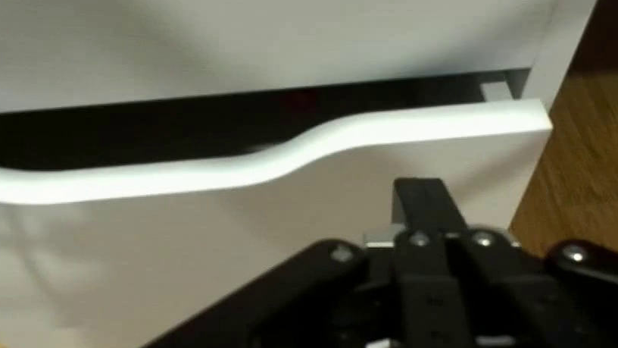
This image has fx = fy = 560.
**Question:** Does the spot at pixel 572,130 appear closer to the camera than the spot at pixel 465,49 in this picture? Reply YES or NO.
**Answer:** NO

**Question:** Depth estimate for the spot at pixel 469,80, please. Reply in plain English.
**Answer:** The spot at pixel 469,80 sits about 9.1in away.

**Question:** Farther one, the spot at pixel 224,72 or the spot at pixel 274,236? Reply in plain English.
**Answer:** It would be the spot at pixel 274,236.

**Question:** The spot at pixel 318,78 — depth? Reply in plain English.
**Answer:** Close to 8.6in.

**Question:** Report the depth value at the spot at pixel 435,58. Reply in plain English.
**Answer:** I'd estimate 8.4in.

